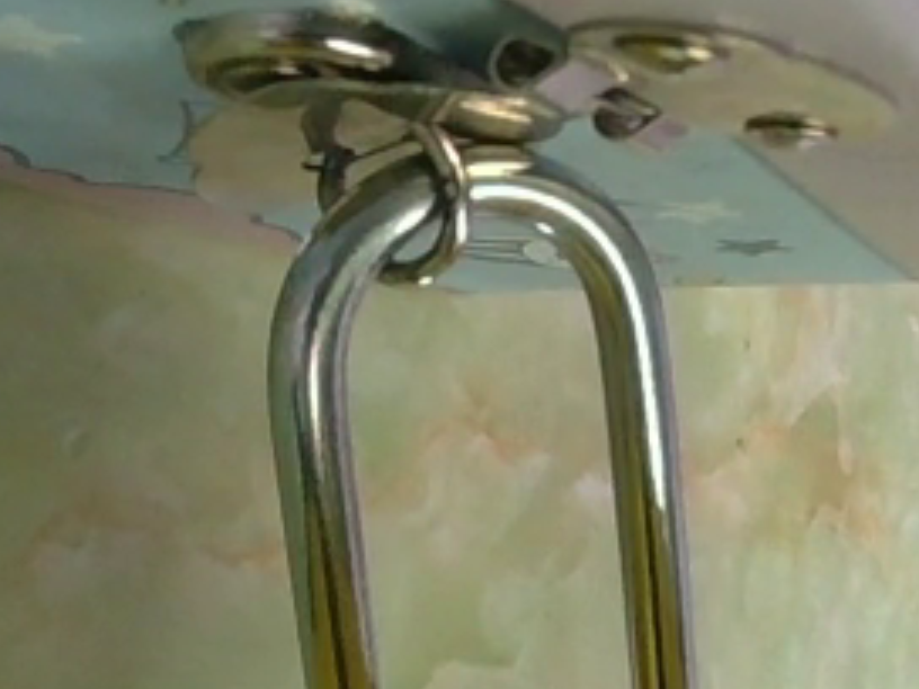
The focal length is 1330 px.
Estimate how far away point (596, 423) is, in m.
0.197
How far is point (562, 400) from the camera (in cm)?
18.7
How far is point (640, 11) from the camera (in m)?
0.062
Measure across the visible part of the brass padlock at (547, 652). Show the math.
True span ~ 2.4 cm
Edge pixels: (307, 670), (685, 642)
Span in the image = sqrt((685 - 307)**2 + (670 - 642)**2) = 379 px
